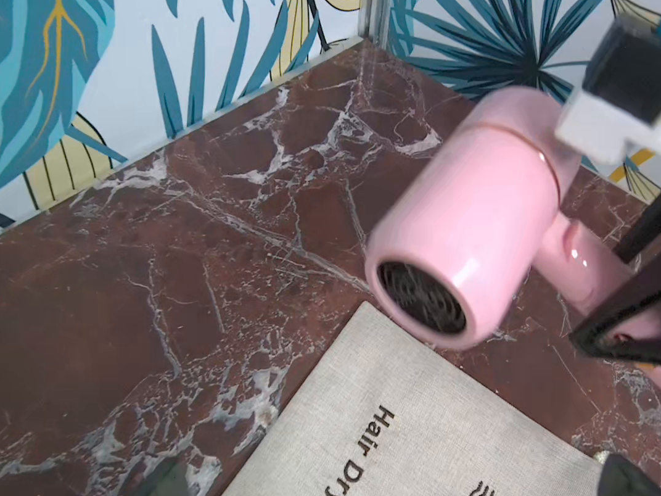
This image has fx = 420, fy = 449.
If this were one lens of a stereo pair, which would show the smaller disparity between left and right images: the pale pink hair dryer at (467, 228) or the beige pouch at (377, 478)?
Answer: the beige pouch
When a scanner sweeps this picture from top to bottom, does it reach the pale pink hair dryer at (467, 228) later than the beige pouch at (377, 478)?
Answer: no
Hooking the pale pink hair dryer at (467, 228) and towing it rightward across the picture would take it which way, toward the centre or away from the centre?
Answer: away from the centre
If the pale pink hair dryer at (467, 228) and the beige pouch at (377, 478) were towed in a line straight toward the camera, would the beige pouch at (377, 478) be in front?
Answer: no
